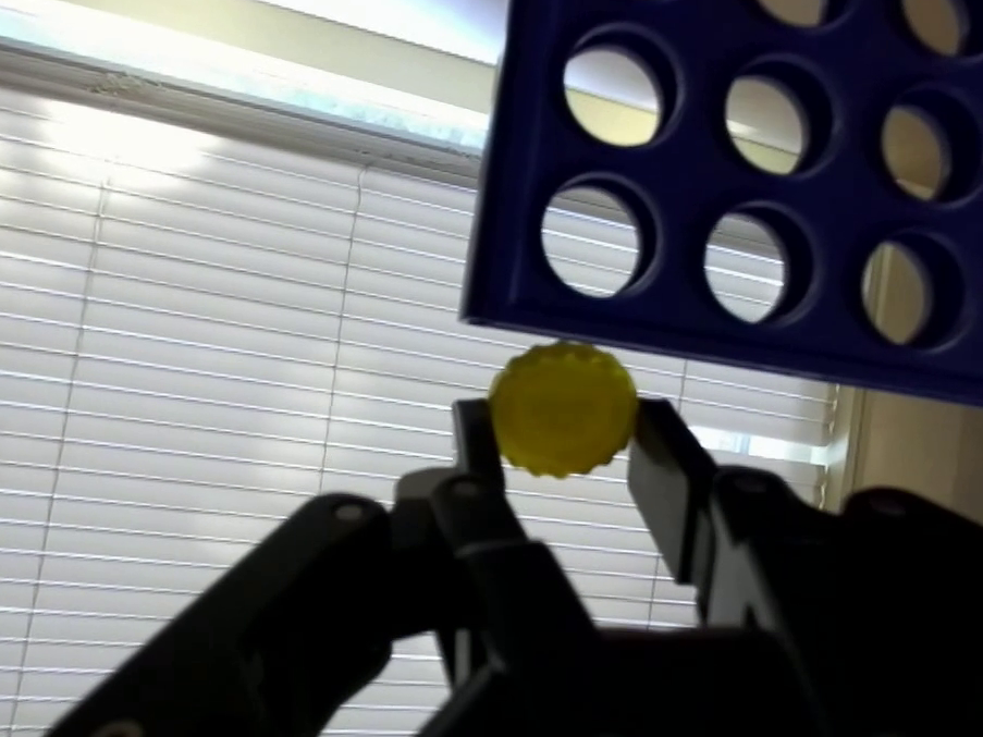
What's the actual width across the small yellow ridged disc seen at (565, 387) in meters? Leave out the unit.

0.029

